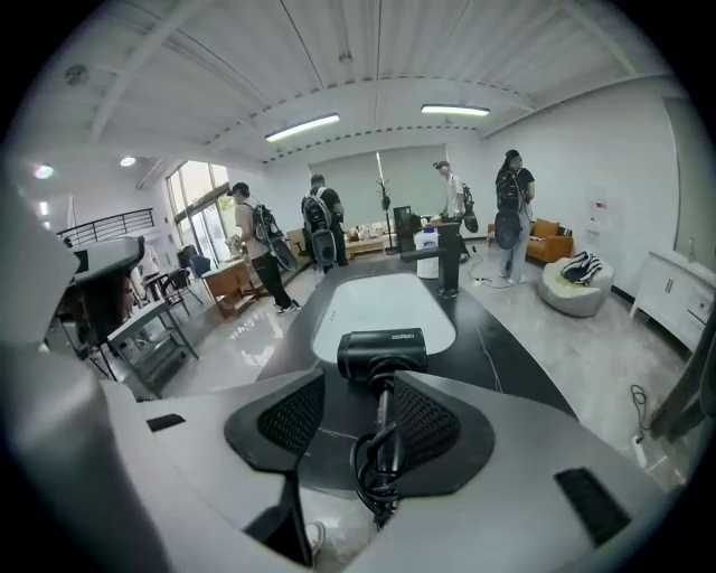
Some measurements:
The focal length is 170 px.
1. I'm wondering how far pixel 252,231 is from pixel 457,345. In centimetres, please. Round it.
201 centimetres or so.
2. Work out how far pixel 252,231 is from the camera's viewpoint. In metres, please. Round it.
I'd say 1.59 metres.
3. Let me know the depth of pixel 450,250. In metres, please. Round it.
Close to 0.39 metres.
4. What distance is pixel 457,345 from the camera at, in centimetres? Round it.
Its depth is about 28 centimetres.
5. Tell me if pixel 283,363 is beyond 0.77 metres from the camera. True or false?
false
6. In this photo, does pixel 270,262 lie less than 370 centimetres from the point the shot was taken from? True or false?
true
